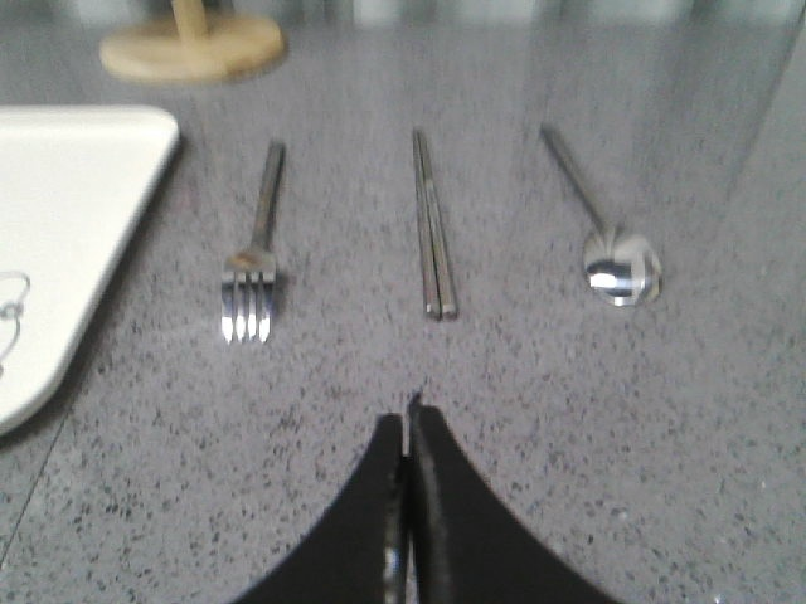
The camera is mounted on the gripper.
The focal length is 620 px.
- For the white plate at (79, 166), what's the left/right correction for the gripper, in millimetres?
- Left by 196 millimetres.
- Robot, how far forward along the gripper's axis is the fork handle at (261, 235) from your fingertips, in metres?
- ~0.212 metres.
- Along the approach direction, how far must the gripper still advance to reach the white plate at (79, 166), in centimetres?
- ~27.7 centimetres.
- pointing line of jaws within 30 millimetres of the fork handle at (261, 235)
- No.
